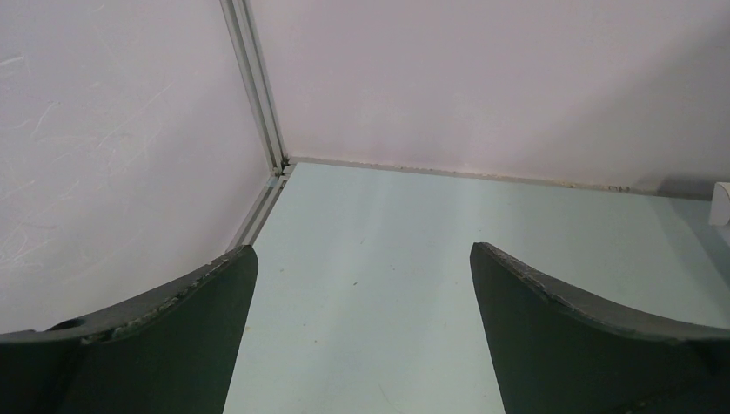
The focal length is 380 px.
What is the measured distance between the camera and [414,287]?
19.95 inches

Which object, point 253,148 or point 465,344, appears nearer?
point 465,344

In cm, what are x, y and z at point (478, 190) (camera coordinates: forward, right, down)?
(63.7, 19.3, -2.8)

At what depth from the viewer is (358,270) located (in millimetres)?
531

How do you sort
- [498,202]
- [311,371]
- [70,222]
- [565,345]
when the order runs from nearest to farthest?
[565,345]
[70,222]
[311,371]
[498,202]

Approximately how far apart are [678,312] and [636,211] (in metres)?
0.179

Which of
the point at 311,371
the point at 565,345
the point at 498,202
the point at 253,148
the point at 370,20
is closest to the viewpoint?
the point at 565,345

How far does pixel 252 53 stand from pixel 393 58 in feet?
0.735

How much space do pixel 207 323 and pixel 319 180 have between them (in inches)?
22.77

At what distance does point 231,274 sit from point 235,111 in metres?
0.537

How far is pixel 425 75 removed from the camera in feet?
1.873

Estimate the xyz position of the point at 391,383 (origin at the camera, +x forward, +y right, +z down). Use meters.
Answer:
(0.418, 0.029, 0.198)

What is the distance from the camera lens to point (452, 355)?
0.436 metres

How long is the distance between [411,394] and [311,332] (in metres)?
0.140

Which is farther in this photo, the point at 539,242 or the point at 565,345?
the point at 539,242

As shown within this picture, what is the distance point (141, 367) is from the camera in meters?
0.074

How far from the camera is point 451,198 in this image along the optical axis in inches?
24.65

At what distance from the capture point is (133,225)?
0.434 metres

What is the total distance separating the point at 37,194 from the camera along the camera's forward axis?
326mm

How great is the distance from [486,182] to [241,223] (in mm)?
436

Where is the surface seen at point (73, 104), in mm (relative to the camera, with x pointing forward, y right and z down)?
(345, -271, -95)

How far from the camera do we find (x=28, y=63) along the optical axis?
304 millimetres

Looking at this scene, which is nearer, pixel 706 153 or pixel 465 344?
pixel 465 344
